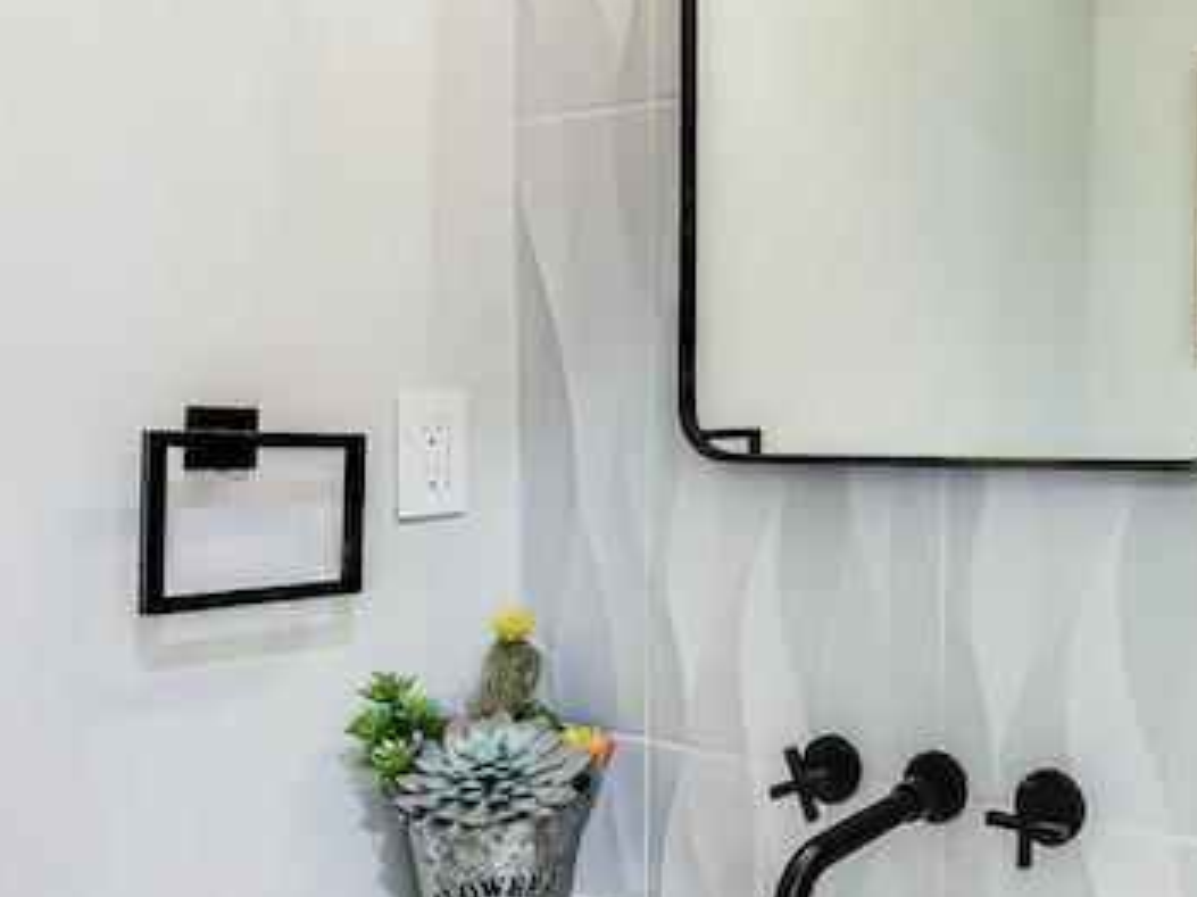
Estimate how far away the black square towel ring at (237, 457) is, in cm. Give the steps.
Edge pixels: (138, 512), (366, 512)
Physical size ≈ 18.5 cm
Size in pixels = 366 − 138 = 228 px
Focal length ≈ 1300 px
Distance from the camera = focal length × physical size ÷ size in pixels = 1300 × 18.5 ÷ 228 = 105.5 cm
